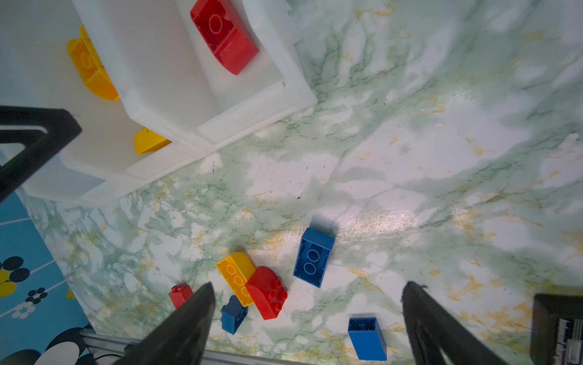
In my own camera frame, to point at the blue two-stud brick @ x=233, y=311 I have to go down.
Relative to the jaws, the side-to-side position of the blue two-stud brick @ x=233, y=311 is 9 centimetres left.
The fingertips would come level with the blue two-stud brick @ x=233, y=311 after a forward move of 10 centimetres.
